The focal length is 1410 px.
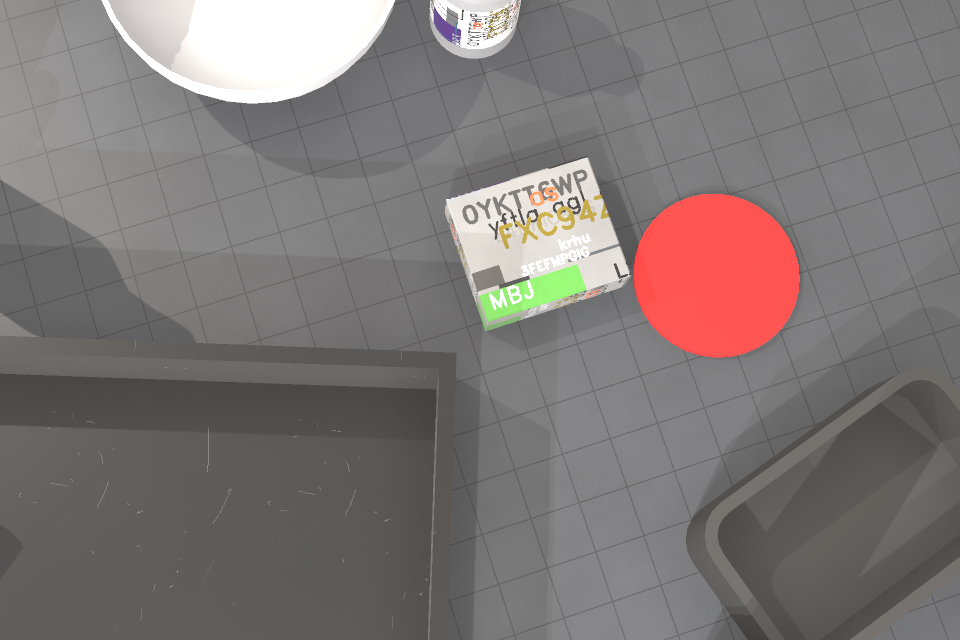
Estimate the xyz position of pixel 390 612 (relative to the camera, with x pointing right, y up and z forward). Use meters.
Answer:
(-0.049, -0.160, 0.771)

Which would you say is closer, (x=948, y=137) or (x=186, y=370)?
(x=186, y=370)

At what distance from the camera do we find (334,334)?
0.80 m

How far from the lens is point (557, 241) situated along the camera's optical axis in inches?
31.12

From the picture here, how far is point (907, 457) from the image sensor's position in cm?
80.2

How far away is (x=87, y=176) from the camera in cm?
81.5

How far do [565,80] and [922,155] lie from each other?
21.8 cm

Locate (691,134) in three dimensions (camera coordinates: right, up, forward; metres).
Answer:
(0.126, 0.110, 0.837)

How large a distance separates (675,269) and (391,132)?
0.606 ft

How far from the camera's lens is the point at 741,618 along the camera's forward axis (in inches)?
29.94

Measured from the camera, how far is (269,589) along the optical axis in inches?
30.35

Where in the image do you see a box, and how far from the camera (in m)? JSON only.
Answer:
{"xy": [536, 243], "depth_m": 0.790}

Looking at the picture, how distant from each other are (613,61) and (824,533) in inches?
11.90

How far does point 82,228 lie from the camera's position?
809 mm

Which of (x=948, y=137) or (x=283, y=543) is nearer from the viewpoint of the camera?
(x=283, y=543)

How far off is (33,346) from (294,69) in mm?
225

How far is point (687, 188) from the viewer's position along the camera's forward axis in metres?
0.83
